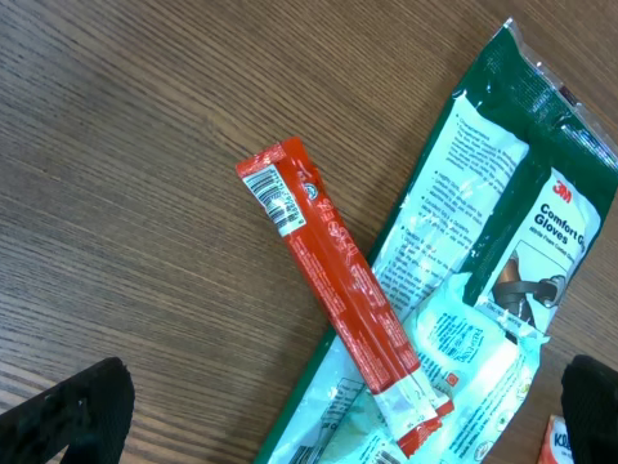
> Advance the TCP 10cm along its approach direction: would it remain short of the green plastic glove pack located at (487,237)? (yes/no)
Yes
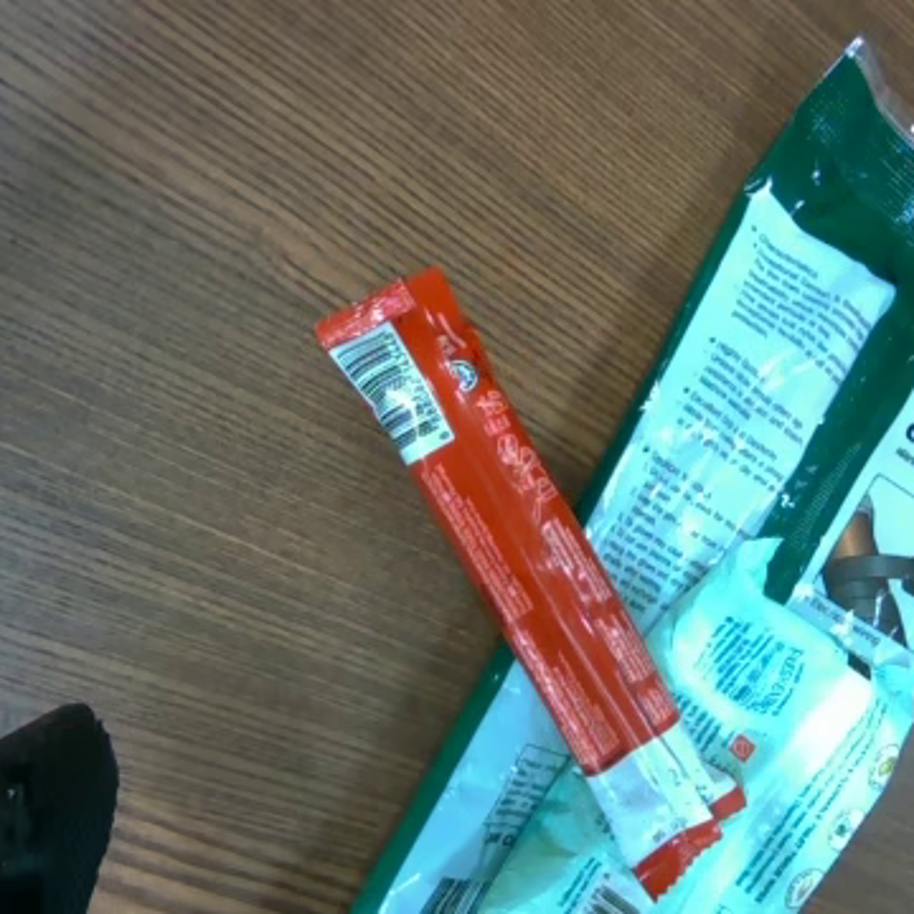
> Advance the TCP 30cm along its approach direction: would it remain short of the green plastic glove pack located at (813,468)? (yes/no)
No
